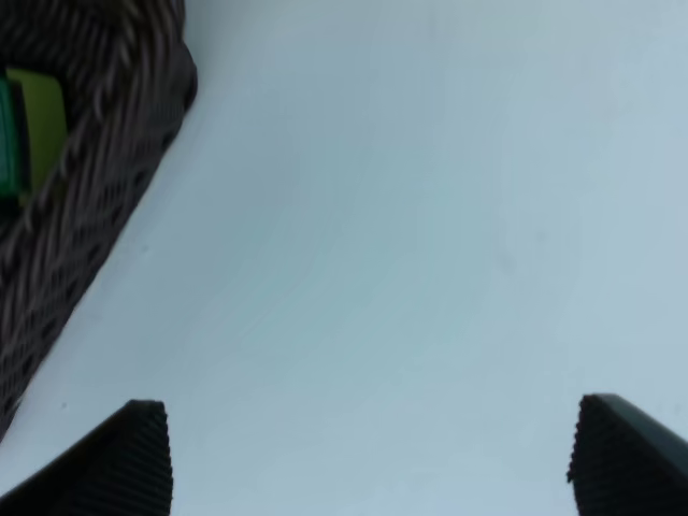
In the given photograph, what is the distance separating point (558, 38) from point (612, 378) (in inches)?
5.61

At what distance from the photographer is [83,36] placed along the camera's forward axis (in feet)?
0.88

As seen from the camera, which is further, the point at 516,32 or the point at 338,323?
the point at 338,323

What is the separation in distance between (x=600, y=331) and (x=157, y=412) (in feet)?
0.69

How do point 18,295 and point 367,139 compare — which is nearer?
point 18,295

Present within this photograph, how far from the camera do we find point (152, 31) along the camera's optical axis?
0.662 feet

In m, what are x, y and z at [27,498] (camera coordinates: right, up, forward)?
(-0.043, -0.032, 0.088)

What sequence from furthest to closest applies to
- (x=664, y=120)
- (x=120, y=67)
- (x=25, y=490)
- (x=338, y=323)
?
(x=338, y=323), (x=664, y=120), (x=120, y=67), (x=25, y=490)

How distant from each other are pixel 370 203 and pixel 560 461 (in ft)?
0.46

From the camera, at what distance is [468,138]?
27.2 centimetres

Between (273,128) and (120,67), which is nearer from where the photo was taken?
(120,67)

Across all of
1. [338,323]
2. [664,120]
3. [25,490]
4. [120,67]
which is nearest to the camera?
[25,490]

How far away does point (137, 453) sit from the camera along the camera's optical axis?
108mm

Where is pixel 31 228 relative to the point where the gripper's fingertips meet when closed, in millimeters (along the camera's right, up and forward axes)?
(-102, 41, 80)

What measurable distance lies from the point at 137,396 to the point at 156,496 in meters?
0.21

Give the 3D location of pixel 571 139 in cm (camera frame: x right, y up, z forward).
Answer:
(9.0, 5.0, 26.6)

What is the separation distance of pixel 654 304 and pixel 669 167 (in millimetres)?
56

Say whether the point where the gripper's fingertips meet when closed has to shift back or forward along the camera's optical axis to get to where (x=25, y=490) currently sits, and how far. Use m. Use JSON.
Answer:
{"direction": "back", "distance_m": 0.033}

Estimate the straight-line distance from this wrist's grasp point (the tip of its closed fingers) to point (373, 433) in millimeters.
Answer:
183

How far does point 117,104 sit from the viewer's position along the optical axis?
0.20 metres

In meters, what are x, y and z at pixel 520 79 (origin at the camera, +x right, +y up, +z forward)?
(0.069, 0.074, 0.265)

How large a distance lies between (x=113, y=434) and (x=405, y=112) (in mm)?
201

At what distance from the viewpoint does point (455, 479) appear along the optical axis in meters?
0.30

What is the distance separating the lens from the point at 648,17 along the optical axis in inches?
10.04

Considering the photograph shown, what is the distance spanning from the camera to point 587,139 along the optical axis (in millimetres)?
265

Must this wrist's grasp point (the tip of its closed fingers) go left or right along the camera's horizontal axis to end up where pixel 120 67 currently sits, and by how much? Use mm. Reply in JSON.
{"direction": "left", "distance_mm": 73}

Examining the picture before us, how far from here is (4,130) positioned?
243mm
